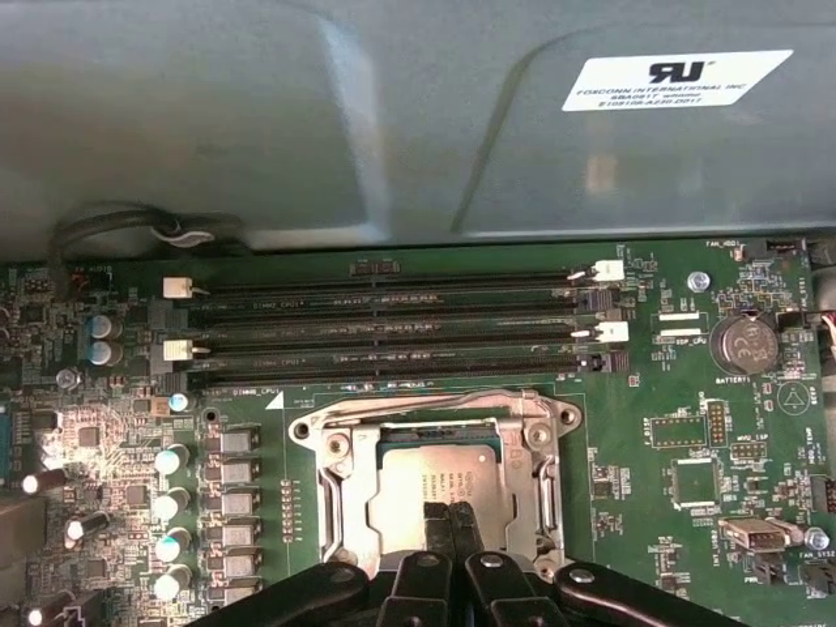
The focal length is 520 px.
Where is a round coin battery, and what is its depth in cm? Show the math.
Pixel: (742, 341)
Edges: (710, 346), (779, 339)
Apparent size = √((779 − 710)² + (346 − 339)²) = 69 px
Real size ≈ 2.4 cm
Distance = focal length × real size / apparent size = 520 × 2.4 / 69 = 18.1 cm
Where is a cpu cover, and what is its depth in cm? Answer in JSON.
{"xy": [516, 477], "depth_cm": 17.5}
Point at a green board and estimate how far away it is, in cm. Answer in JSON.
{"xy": [655, 392], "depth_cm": 18.6}
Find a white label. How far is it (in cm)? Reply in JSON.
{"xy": [677, 79], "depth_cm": 8.1}
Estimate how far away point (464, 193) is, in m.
0.14
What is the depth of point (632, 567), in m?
0.18
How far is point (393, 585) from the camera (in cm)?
9.5
